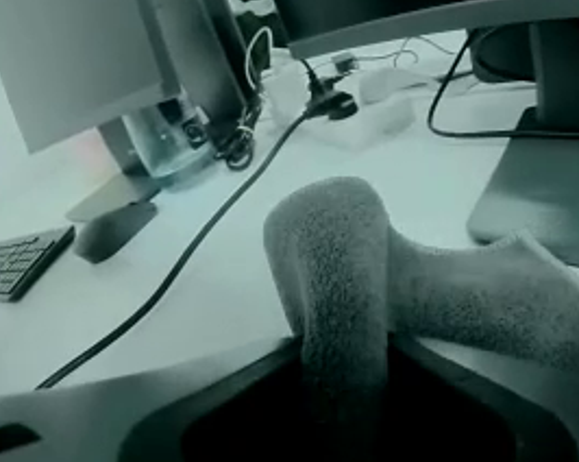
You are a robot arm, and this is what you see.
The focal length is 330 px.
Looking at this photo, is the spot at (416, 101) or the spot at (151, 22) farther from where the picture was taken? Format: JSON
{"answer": "spot at (416, 101)"}

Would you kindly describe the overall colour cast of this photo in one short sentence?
The photo has a greenish, washed-out tint.

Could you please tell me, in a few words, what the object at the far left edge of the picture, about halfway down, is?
A computer keyboard

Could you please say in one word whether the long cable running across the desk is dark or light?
Dark

